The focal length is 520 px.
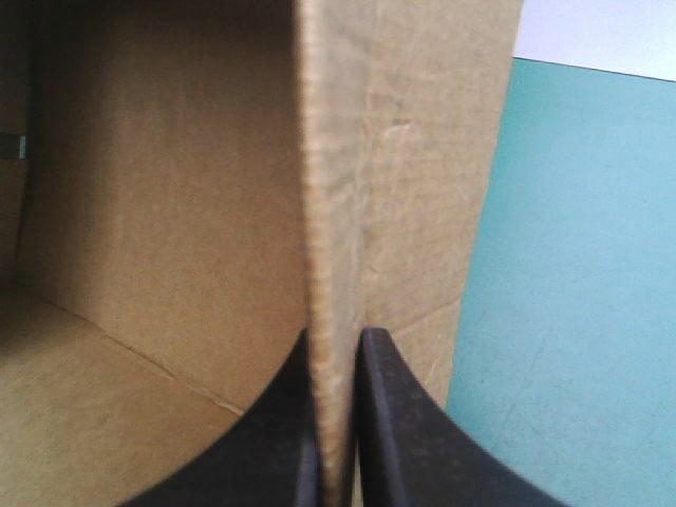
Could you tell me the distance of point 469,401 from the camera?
386mm

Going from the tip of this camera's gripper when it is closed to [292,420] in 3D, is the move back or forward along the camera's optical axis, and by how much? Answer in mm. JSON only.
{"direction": "back", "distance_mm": 42}

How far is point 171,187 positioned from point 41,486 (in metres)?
0.120

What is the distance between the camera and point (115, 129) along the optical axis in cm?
24.4

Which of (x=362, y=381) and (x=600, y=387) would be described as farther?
(x=600, y=387)

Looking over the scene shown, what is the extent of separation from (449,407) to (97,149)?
292mm

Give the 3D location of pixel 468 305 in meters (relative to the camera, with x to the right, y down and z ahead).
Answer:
(0.107, 0.063, 0.426)

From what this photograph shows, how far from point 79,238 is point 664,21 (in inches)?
23.32

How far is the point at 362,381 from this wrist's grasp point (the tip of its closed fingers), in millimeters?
24

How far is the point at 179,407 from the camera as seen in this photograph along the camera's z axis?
8.78 inches

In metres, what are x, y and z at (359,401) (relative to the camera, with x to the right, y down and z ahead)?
(0.004, 0.034, 0.103)

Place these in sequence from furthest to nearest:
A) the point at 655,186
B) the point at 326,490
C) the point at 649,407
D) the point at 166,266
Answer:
the point at 655,186, the point at 649,407, the point at 166,266, the point at 326,490

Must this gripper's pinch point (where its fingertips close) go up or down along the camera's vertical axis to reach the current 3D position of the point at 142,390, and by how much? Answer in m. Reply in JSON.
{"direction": "down", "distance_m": 0.039}

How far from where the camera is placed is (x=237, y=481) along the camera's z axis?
0.064 meters

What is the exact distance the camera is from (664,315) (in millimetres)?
391

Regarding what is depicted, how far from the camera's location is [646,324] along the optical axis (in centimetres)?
39.0

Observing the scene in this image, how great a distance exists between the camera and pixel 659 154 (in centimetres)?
46.8

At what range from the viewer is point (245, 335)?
0.697 ft

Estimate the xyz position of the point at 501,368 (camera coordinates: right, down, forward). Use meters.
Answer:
(0.123, 0.105, 0.395)

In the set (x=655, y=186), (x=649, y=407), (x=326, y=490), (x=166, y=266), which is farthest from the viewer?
(x=655, y=186)

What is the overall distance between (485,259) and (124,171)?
1.008 feet

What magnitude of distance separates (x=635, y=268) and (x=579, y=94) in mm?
200

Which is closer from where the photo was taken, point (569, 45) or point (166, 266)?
point (166, 266)

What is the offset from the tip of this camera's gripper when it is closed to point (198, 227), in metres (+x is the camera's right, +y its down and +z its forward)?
(-0.060, -0.033, 0.099)

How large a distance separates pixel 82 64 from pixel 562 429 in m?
0.369

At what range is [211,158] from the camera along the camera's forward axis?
21.3 centimetres

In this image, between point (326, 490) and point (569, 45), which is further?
point (569, 45)
